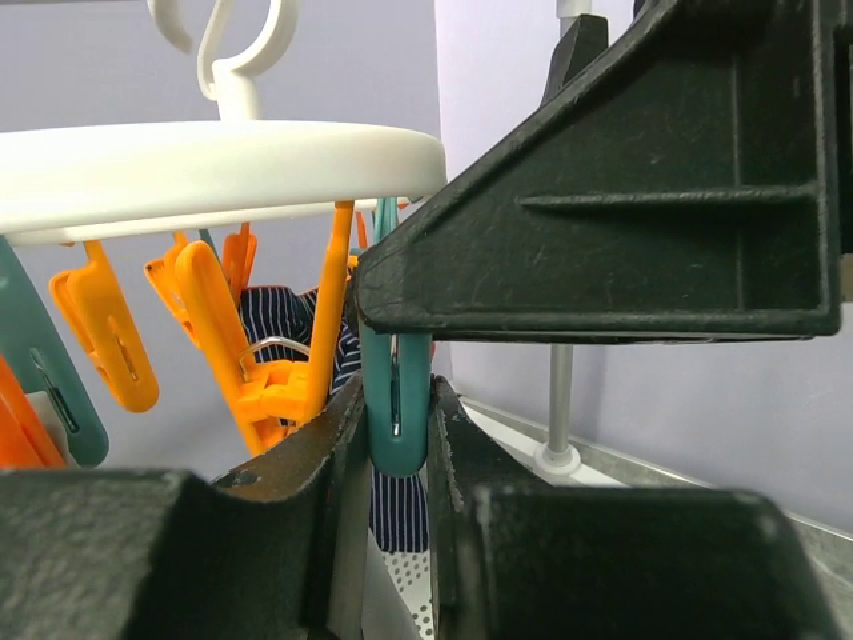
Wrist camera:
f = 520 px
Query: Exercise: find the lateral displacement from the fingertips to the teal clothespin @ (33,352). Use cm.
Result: 9.5 centimeters left.
